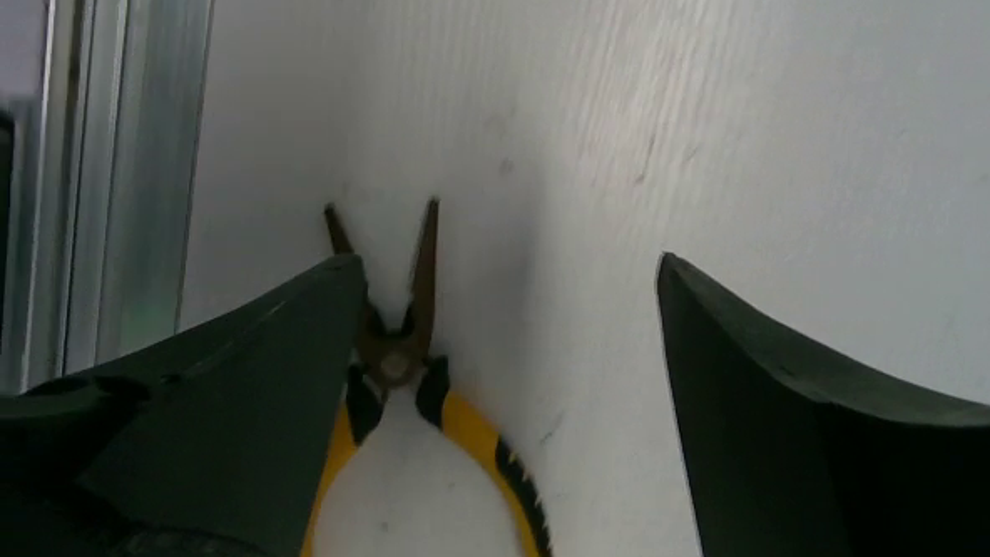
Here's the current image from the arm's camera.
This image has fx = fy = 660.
Prompt: What's the along-axis gap between the gripper tips and the aluminium rail at (134, 39)?
Response: Around 9.4cm

Prompt: In this wrist-cam shot, is the aluminium rail at (134, 39) right of the fingers?
Response: No

